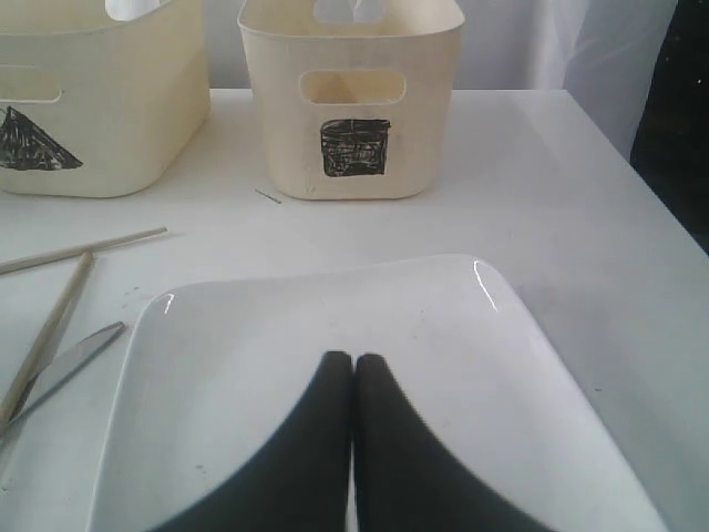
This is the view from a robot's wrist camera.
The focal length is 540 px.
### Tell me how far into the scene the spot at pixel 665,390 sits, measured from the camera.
about 324mm

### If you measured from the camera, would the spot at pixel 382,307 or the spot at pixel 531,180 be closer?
the spot at pixel 382,307

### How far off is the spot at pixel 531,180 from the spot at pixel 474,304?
about 197mm

